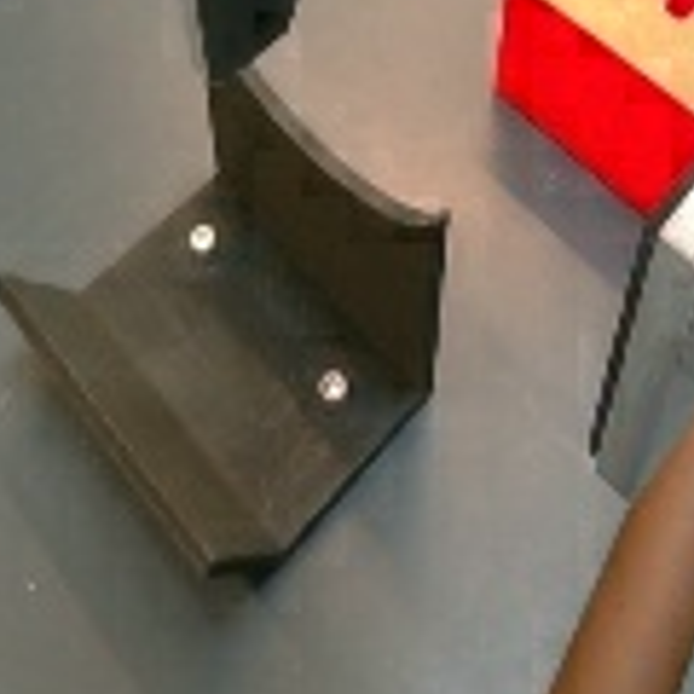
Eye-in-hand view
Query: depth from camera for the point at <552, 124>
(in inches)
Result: 15.8in
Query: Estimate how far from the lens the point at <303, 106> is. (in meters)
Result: 0.415m
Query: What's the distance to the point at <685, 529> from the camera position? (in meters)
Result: 0.289m
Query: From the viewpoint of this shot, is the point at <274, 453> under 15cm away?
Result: no
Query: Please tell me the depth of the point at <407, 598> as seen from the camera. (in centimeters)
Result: 30.5cm
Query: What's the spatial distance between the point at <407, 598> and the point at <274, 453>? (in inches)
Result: 2.4in
